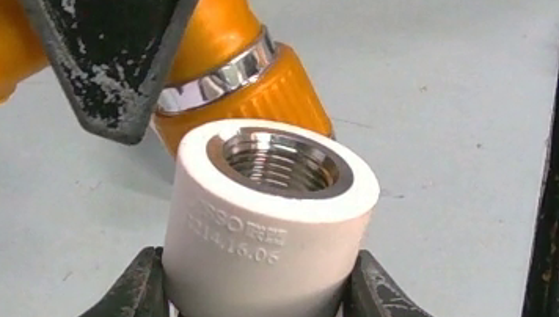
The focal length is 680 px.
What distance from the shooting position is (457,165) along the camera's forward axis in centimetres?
37.0

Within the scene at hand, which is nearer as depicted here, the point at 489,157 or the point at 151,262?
the point at 151,262

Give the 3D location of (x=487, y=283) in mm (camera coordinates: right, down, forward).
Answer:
(107, 64, 346)

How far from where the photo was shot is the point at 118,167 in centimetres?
39.6

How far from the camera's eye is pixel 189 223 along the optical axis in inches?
4.57

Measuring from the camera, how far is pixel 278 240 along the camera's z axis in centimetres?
11.0

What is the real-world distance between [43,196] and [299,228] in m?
0.320

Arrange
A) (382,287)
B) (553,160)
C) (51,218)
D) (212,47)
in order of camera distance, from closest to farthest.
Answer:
(382,287) < (212,47) < (553,160) < (51,218)

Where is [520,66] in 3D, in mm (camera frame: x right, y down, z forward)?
(136, -52, 385)

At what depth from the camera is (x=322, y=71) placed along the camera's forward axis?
39.9 centimetres

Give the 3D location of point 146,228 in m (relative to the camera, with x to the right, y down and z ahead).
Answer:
(-0.075, 0.040, 0.381)

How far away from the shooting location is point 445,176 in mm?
369

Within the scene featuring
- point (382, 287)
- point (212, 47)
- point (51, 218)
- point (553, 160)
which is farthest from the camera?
point (51, 218)

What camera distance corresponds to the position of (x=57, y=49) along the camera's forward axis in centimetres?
12.8

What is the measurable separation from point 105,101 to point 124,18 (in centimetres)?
1.7

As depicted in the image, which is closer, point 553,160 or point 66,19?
point 66,19

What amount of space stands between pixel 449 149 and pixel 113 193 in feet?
0.631

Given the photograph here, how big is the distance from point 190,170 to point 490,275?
27.0 centimetres

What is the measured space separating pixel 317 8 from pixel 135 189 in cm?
15.4

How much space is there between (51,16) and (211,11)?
0.113ft

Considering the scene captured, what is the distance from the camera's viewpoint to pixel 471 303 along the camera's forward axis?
1.128 ft

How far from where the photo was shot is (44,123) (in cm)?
41.3
